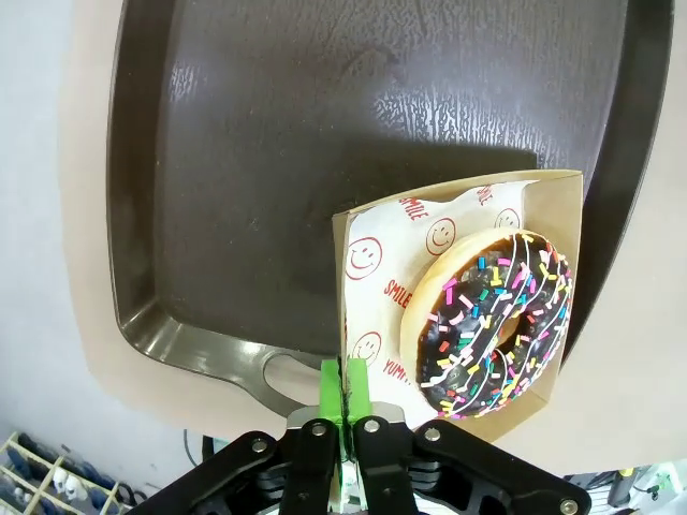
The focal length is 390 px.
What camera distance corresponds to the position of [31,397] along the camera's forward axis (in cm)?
167.9

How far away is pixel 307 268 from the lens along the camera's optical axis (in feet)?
0.74

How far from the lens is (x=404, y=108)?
0.606ft

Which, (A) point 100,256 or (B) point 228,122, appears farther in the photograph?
(A) point 100,256

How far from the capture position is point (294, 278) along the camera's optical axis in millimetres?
228

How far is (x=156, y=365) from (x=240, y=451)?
0.22 metres

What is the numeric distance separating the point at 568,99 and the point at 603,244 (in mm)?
83

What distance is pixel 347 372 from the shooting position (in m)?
0.13

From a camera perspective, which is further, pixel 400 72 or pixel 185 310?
pixel 185 310

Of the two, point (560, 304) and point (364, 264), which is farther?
point (560, 304)

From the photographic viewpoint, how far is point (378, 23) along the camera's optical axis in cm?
16.8

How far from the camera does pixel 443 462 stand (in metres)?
0.09

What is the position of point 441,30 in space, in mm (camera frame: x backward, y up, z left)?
(-167, 116, -50)

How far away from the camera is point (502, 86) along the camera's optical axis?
0.17 meters

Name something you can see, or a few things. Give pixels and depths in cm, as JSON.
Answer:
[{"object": "tray", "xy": [269, 141], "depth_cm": 19.6}, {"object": "donut", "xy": [493, 323], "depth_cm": 15.0}]

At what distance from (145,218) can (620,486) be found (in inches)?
32.78

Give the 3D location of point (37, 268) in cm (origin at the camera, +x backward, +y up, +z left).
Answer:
(-24.6, -0.5, 24.8)

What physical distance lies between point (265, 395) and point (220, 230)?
107 mm
